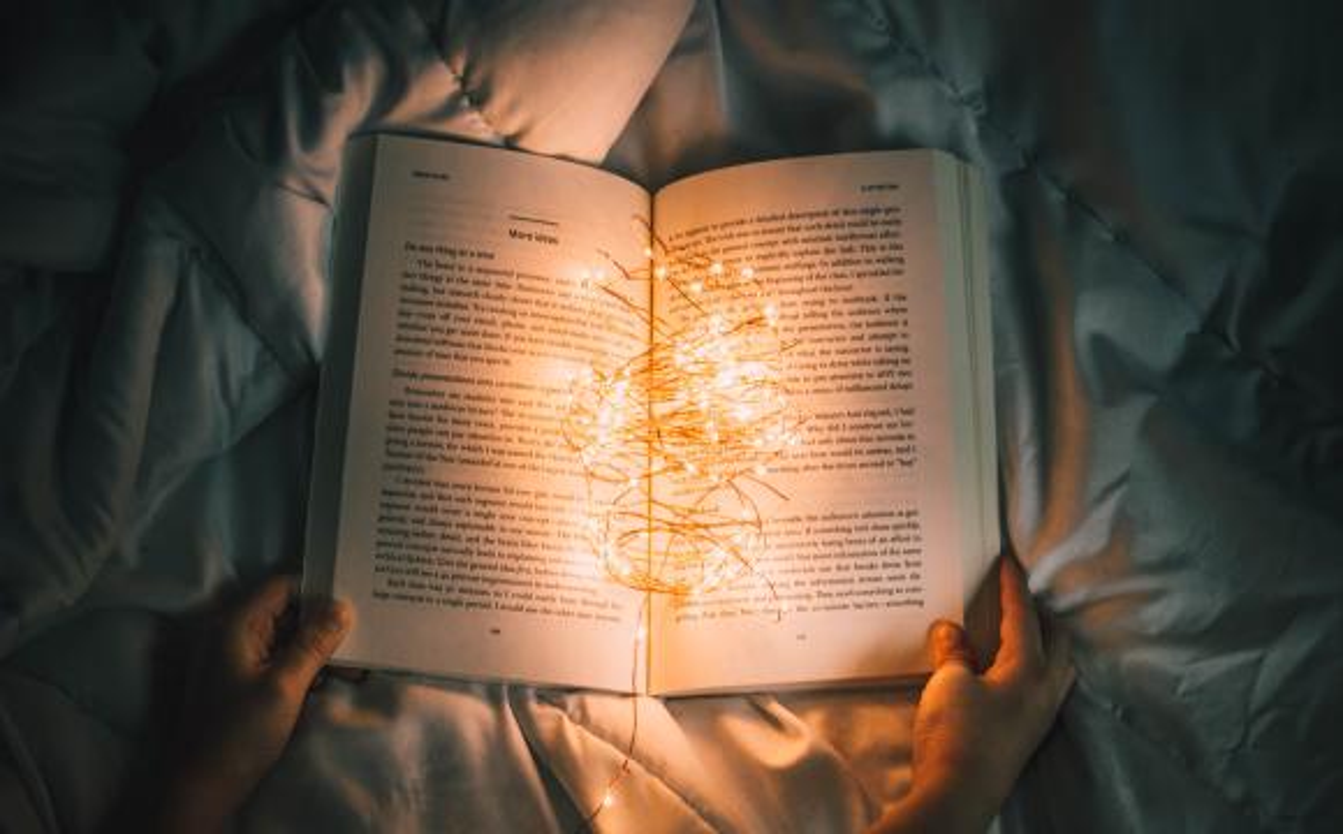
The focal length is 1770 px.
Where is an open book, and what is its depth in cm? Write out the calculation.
Location: (512, 483)
Endpoints: (318, 420), (992, 413)
Size in the image = sqrt((992 - 318)^2 + (420 - 413)^2) = 674 px
Actual size: about 26.8 cm
Distance = focal length * actual size / size in the image = 1770 * 26.8 / 674 = 70.4 cm
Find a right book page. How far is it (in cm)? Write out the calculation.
Location: (860, 411)
Endpoints: (827, 684), (869, 156)
Size in the image = sqrt((869 - 827)^2 + (684 - 156)^2) = 530 px
Actual size: about 21.1 cm
Distance = focal length * actual size / size in the image = 1770 * 21.1 / 530 = 70.5 cm
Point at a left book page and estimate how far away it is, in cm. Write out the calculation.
Location: (471, 413)
Endpoints: (461, 144), (471, 672)
Size in the image = sqrt((471 - 461)^2 + (672 - 144)^2) = 528 px
Actual size: about 21.0 cm
Distance = focal length * actual size / size in the image = 1770 * 21.0 / 528 = 70.4 cm
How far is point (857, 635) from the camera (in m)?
0.69
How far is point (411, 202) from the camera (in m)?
0.72
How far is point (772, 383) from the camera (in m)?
0.70
